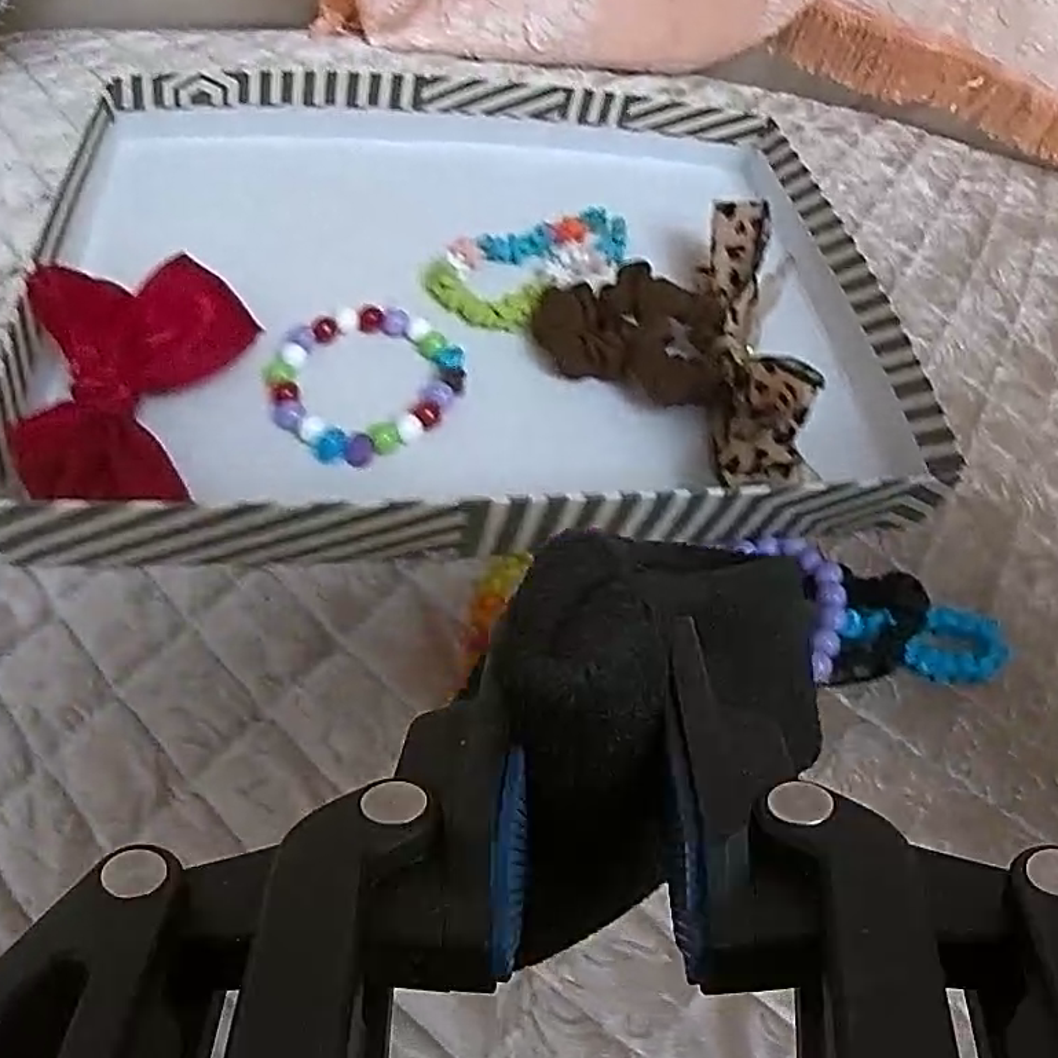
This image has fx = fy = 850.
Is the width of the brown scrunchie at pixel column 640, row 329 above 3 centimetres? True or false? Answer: true
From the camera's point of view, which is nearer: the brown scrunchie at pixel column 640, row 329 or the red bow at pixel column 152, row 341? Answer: red bow
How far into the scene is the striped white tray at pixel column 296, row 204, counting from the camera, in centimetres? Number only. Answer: 33.8
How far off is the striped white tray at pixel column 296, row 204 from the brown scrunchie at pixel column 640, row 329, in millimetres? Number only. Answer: 159
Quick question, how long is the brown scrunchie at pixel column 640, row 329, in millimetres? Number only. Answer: 71
